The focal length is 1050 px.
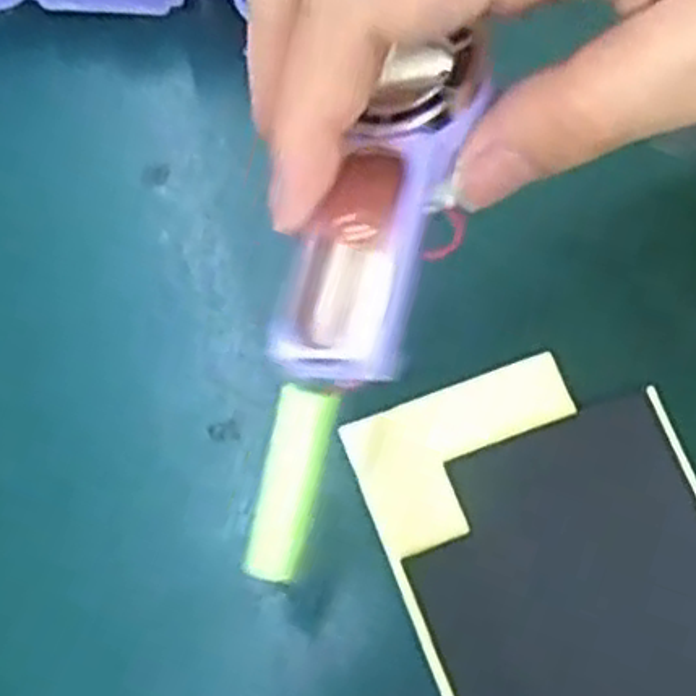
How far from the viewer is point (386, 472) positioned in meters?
0.348

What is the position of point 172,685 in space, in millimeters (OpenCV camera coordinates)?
(-57, 109, 333)

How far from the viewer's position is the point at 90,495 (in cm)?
35.2

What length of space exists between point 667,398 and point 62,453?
0.208 meters

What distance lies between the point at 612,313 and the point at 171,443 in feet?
0.526

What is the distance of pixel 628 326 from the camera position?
1.206ft

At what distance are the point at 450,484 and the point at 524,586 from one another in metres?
0.042

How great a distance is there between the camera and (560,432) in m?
0.349

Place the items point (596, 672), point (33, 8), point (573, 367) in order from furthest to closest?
point (33, 8) → point (573, 367) → point (596, 672)

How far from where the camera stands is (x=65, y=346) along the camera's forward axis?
1.217ft

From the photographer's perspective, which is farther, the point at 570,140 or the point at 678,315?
the point at 678,315

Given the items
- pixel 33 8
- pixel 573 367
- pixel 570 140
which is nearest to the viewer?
pixel 570 140

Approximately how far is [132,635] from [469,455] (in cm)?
12.6

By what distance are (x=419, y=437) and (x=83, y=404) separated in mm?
115

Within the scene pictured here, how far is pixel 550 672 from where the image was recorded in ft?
1.055

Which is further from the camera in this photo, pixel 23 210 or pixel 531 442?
pixel 23 210

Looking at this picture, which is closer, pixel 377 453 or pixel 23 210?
pixel 377 453

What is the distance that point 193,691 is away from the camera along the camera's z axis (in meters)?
0.333

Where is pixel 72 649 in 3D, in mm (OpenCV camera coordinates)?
(-88, 97, 334)

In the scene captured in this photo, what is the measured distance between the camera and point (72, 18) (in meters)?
0.414

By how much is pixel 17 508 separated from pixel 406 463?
12.9cm

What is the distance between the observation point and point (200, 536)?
0.352 meters

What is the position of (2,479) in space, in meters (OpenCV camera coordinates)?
(-0.114, 0.044, 0.352)
